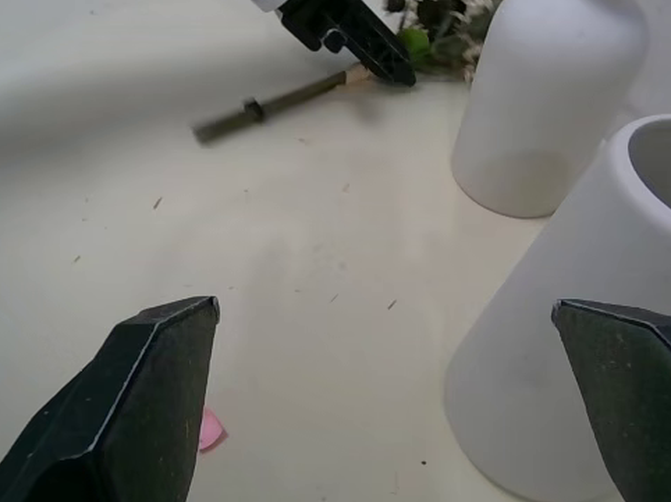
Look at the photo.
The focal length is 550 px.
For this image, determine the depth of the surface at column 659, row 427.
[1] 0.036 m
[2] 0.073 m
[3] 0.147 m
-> 2
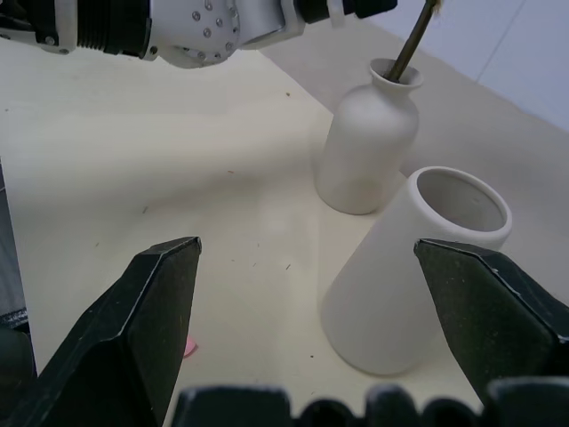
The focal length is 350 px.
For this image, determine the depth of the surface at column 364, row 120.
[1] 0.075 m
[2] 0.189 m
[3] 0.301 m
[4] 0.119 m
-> 3
